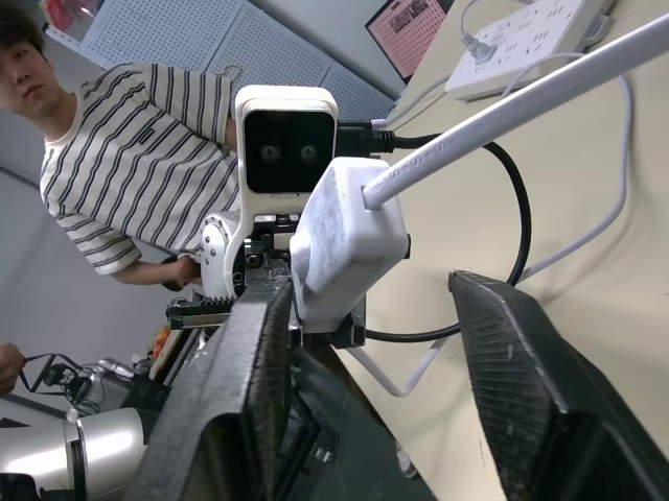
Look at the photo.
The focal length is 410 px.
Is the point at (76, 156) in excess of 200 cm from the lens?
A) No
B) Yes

A

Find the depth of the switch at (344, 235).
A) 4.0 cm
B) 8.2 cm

B

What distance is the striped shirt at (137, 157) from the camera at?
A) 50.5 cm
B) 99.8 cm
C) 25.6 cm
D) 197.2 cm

B

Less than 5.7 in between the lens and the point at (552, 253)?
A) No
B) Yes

A

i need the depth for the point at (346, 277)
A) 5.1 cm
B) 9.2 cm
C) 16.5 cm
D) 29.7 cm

B

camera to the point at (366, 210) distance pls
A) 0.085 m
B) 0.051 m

A

